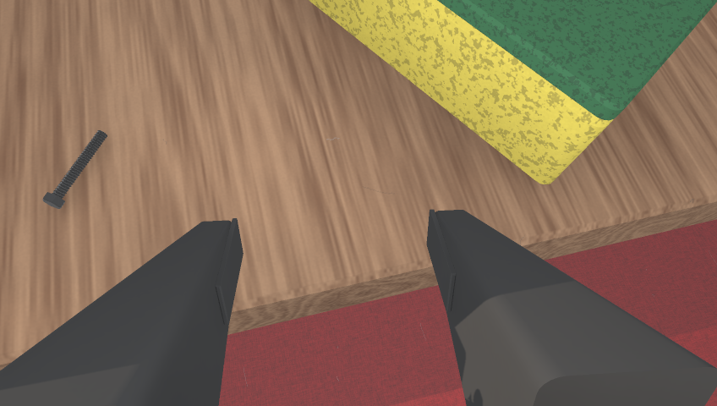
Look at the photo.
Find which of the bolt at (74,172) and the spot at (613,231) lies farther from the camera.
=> The spot at (613,231).
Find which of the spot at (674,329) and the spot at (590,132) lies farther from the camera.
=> The spot at (674,329).
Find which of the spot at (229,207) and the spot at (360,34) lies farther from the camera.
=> The spot at (360,34).
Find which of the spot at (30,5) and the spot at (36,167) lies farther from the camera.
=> The spot at (30,5).
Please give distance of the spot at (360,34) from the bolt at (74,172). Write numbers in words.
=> Ten centimetres.
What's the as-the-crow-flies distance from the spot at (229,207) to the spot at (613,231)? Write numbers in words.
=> Twelve centimetres.
